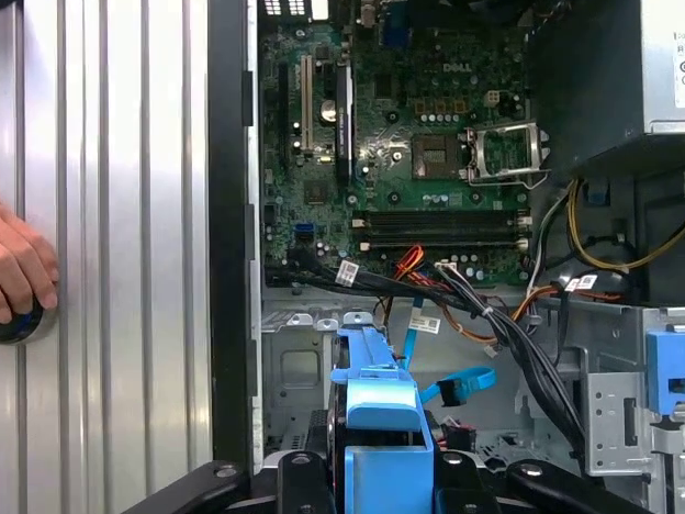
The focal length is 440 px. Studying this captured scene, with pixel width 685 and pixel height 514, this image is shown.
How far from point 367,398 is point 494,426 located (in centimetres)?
35.0

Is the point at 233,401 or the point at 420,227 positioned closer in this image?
the point at 233,401

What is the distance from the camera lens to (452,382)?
0.767 feet

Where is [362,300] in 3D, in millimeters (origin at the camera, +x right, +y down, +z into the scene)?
(19, 40, 401)

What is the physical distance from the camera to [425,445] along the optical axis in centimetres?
10.7

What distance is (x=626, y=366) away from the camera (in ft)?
0.878

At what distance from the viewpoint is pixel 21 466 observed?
0.403m

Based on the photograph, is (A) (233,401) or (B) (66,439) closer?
(A) (233,401)

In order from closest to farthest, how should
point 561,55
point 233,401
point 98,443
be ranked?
1. point 233,401
2. point 561,55
3. point 98,443

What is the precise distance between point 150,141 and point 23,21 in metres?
0.170

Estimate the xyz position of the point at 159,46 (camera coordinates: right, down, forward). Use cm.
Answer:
(-17.7, -20.4, 42.1)

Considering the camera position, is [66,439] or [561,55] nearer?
[561,55]

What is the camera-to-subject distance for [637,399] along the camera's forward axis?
254mm

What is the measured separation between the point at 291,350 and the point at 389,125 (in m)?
0.227

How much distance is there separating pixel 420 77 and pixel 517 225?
0.163 meters

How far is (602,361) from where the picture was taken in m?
0.293

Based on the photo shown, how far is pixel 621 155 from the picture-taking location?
1.022 ft

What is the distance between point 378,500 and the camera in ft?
0.333

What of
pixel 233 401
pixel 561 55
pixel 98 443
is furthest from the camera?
pixel 98 443

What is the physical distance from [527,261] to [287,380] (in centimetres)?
24.7

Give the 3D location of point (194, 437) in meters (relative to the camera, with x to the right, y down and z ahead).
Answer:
(-0.140, 0.171, 0.408)

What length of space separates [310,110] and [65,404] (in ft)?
1.176

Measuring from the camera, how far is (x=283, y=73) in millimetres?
397
